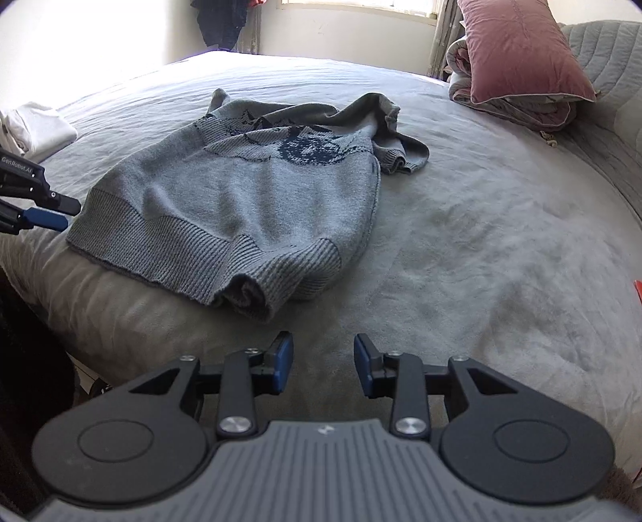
depth to the point at 265,212	26 centimetres.
distance camera to the point at 368,25	190 centimetres.
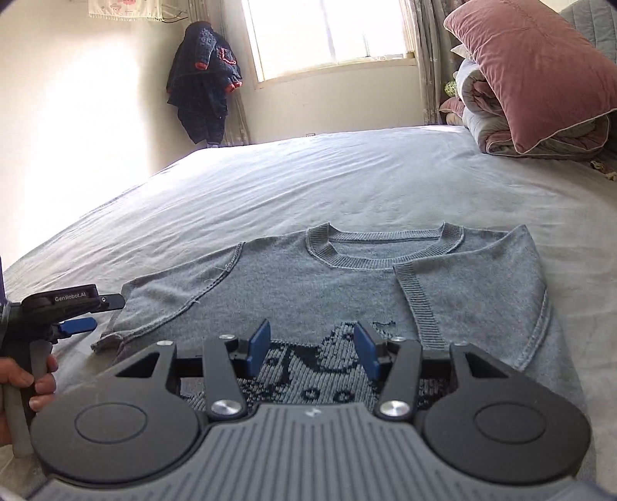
depth to the point at 272,99	229 centimetres.
distance camera to the point at 440,318	21 centimetres.
